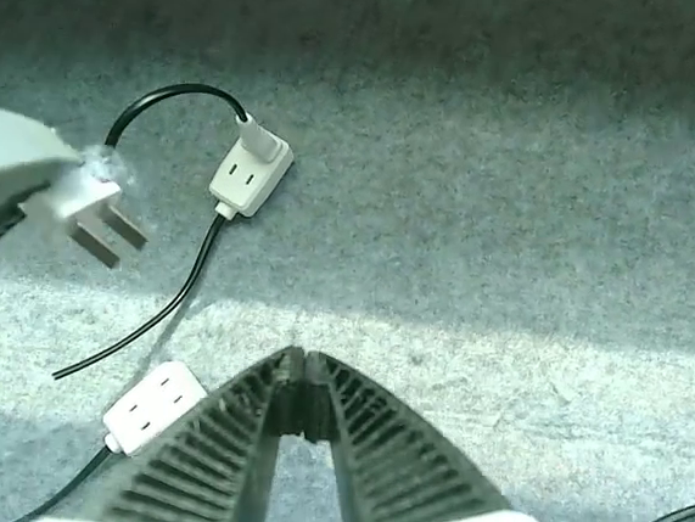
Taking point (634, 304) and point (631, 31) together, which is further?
point (631, 31)

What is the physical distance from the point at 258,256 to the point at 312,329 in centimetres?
5.5

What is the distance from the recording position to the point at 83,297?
329 mm

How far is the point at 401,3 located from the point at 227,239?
19.4 centimetres

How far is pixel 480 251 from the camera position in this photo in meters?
0.324

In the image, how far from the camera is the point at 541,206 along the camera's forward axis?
1.076ft

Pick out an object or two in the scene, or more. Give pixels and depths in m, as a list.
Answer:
- outlet (245,180): 0.323 m

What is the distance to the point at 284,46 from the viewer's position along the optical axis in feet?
1.193

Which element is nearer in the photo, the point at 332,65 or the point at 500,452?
the point at 500,452

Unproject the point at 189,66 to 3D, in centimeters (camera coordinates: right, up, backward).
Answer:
(-10.4, 12.8, -36.4)

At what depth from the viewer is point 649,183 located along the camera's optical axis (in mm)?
327

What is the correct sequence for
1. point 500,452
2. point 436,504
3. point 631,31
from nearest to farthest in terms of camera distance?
point 436,504, point 500,452, point 631,31

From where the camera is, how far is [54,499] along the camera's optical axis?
0.303m

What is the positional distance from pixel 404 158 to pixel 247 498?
0.905 ft

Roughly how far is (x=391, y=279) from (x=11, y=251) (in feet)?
0.762

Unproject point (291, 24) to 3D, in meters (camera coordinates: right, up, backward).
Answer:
(-0.037, 0.157, -0.367)

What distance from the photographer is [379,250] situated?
0.328 meters

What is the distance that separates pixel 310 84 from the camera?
35.6 cm
